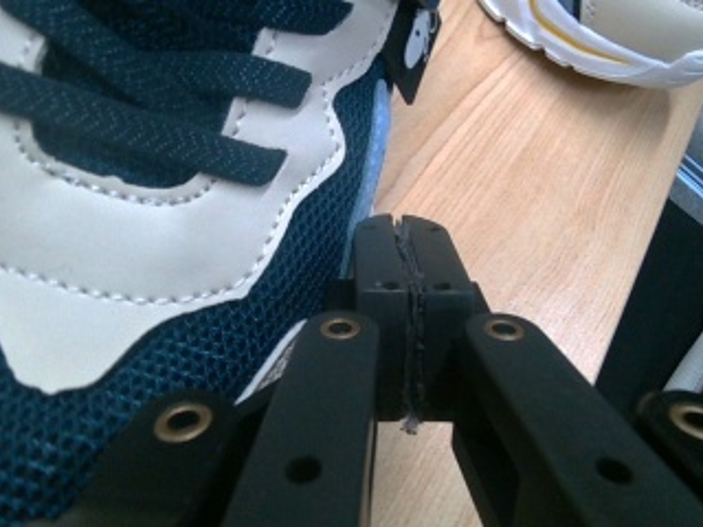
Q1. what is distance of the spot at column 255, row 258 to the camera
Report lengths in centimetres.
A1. Approximately 11 cm.

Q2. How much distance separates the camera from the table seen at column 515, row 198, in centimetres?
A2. Estimated at 17 cm.

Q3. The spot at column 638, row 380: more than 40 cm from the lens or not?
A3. no

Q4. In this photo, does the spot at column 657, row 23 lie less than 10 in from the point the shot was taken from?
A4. yes

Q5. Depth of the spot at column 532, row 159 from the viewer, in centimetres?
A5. Maybe 18 cm.

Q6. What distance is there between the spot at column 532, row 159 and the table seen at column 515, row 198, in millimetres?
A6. The distance is about 21 mm.

